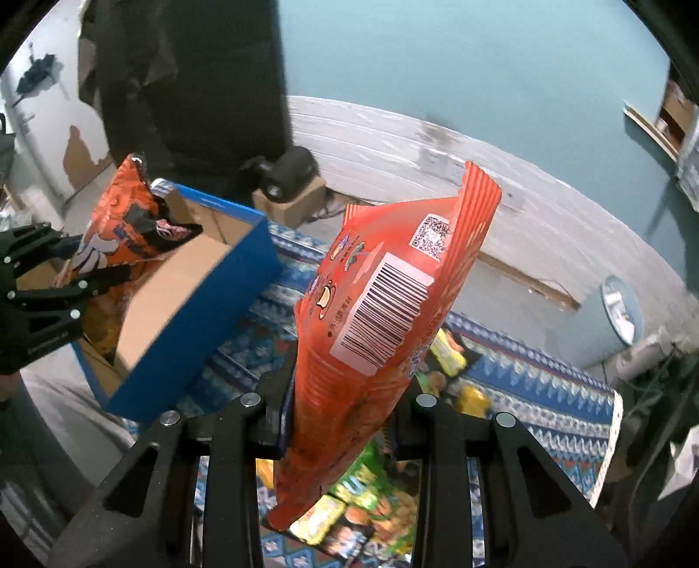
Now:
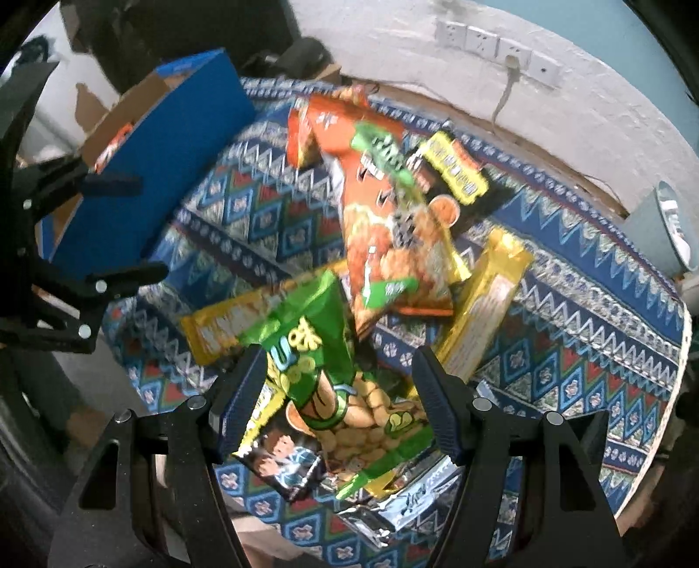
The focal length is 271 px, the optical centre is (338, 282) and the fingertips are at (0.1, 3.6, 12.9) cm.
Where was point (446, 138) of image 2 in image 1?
[442, 332]
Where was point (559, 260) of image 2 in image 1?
[509, 396]
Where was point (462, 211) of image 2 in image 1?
[448, 380]
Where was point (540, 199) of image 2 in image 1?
[500, 358]
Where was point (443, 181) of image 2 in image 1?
[437, 361]
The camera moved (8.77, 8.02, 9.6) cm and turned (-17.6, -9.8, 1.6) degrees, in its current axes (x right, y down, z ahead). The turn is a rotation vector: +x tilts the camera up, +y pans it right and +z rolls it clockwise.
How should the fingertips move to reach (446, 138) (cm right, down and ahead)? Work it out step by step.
In image 1: (442, 332)
Lens distortion: too large to triangulate
Depth by eye ≈ 18.7 cm
Right of the camera ≈ 8.9 cm
Down from the camera ≈ -11.9 cm
From the fingertips = (right, down, depth) − fingertips = (8.9, -11.9, 18.7) − (0.1, 3.6, 12.9) = (8.8, -15.5, 5.8) cm
Between the fingers? no
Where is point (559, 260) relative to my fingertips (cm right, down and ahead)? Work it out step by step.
In image 1: (509, 396)
Lens distortion: too large to triangulate
Depth by eye ≈ 18.3 cm
Right of the camera ≈ 20.0 cm
Down from the camera ≈ -2.0 cm
From the fingertips = (right, down, depth) − fingertips = (20.0, -2.0, 18.3) − (0.1, 3.6, 12.9) = (19.9, -5.6, 5.4) cm
Between the fingers? no
